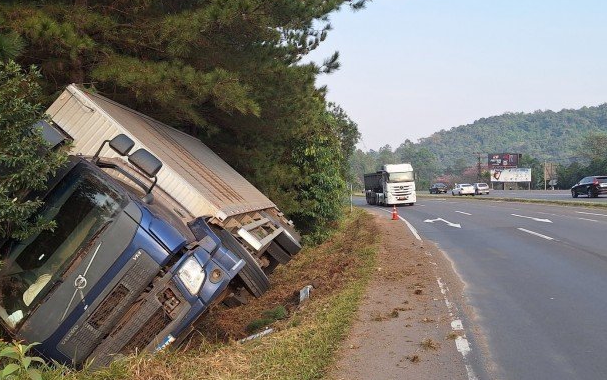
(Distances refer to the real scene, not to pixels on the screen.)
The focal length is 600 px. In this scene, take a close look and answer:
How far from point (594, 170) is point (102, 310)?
251ft

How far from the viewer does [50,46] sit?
967 cm

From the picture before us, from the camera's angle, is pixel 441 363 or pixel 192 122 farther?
pixel 192 122

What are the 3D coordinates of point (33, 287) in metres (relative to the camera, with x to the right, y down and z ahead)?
(-2.38, 0.86, 5.43)

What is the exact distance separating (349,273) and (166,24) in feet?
18.8

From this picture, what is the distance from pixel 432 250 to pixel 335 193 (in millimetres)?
5930

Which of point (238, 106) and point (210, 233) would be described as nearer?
point (210, 233)

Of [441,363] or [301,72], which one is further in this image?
[301,72]

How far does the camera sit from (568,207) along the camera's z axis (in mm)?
29197

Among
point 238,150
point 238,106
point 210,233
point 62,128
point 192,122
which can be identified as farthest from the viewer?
point 238,150

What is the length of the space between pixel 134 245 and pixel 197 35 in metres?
5.64

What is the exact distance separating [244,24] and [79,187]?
515 centimetres

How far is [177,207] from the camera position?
25.7 feet

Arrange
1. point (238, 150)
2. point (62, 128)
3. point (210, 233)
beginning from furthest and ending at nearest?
point (238, 150) → point (62, 128) → point (210, 233)

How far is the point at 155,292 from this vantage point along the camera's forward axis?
550 centimetres

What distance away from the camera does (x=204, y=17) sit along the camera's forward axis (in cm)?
989

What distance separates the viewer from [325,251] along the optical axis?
1853 cm

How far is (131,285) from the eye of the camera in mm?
5413

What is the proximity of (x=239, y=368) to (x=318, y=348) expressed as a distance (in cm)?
108

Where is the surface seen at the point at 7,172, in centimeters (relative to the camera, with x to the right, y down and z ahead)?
(-267, -16, 554)

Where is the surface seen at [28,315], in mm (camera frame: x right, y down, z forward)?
(-2349, 1071, 5271)

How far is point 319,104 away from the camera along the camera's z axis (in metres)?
18.0

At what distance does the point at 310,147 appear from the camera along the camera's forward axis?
19395mm
